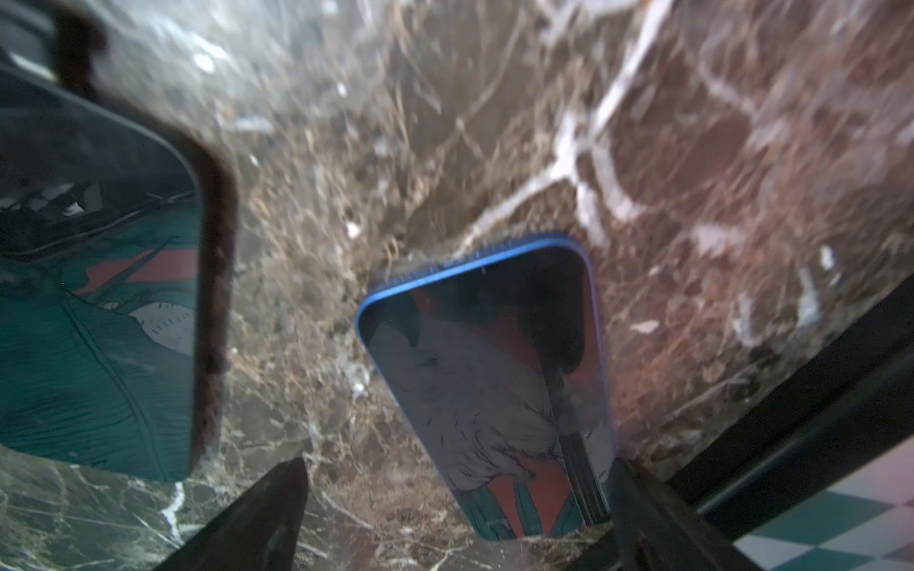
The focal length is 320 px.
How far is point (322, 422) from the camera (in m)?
0.14
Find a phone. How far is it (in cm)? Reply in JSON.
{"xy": [480, 334], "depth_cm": 10.2}
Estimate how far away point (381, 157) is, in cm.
7.9
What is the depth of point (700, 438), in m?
0.14
